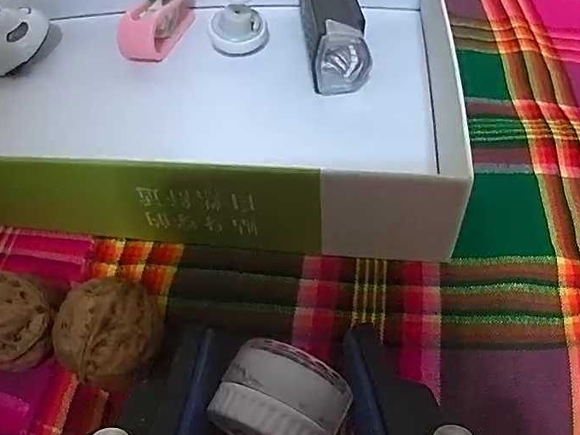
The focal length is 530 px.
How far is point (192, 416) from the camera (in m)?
0.088
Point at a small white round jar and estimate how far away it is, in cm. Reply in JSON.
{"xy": [278, 403], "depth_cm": 9.7}
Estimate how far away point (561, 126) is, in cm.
17.5
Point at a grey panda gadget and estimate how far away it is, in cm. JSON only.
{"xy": [17, 40], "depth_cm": 22.4}
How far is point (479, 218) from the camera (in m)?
0.153
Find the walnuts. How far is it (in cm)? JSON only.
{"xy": [106, 330], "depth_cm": 11.9}
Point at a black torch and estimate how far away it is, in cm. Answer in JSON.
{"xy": [334, 36], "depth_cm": 17.6}
